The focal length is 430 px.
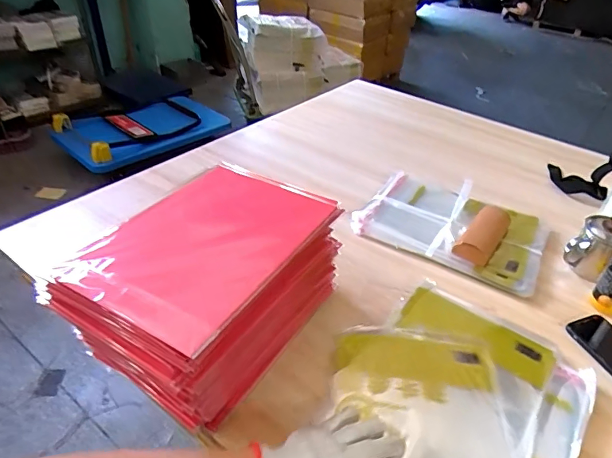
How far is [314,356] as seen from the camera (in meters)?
0.617

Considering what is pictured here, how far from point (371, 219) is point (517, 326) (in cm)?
32.0

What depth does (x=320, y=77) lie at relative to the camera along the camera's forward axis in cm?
260.7

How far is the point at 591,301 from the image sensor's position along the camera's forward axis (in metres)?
0.702

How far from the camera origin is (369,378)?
583mm

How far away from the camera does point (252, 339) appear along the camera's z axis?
1.712ft

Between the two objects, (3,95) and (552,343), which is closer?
(552,343)

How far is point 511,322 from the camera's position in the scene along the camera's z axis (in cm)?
66.2

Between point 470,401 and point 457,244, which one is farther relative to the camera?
point 457,244

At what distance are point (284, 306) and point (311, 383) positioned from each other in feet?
0.371

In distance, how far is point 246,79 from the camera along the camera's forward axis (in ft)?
8.752

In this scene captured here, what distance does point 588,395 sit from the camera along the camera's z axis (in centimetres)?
56.0

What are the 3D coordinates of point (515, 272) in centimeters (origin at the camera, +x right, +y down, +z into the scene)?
(36.9, 7.6, 74.4)

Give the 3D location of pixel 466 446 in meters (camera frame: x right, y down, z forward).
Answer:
(0.194, 0.263, 0.514)

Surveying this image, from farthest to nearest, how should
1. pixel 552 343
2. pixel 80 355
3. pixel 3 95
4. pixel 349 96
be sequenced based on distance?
pixel 3 95, pixel 80 355, pixel 349 96, pixel 552 343

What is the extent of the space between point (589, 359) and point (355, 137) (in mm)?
717

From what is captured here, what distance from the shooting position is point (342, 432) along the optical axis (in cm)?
49.2

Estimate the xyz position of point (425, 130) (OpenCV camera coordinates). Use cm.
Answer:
(30.8, -25.5, 110.5)

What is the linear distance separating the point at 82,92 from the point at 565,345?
268.4 cm

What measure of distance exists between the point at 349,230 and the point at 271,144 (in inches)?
14.99

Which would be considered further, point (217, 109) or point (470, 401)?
point (217, 109)

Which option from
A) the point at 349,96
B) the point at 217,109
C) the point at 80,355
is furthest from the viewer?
the point at 217,109

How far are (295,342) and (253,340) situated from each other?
0.119 m
